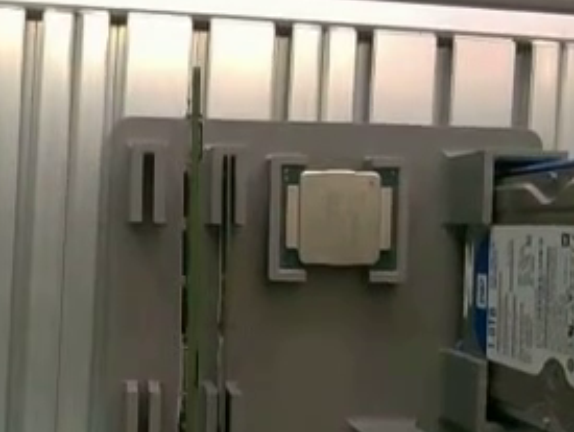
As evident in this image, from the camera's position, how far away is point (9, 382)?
0.38 meters

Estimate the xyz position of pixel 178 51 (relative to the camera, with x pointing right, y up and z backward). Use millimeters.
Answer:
(-52, 79, -394)

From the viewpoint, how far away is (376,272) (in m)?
0.39

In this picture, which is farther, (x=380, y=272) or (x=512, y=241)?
(x=380, y=272)

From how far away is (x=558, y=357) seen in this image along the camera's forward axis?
32.5cm

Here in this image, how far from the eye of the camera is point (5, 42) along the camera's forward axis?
37.8cm

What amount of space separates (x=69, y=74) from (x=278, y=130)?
0.10 meters

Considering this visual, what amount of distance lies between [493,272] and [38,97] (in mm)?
223

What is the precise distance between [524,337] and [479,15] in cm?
16.7

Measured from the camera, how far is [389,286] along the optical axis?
0.41m

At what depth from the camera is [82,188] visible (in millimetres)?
384

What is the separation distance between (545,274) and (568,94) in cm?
13.6

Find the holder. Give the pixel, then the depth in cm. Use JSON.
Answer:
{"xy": [324, 366], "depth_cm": 39.8}

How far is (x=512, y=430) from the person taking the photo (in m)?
0.38

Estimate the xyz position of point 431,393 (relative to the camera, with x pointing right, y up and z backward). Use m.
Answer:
(0.068, -0.086, -0.409)

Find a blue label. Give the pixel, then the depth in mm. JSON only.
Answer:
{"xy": [572, 318], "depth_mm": 317}

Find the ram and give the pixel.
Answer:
[197,266]

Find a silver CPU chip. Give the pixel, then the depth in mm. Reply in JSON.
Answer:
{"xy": [341, 218], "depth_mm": 387}

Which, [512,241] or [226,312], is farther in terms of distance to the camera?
[226,312]

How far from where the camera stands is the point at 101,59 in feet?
1.27
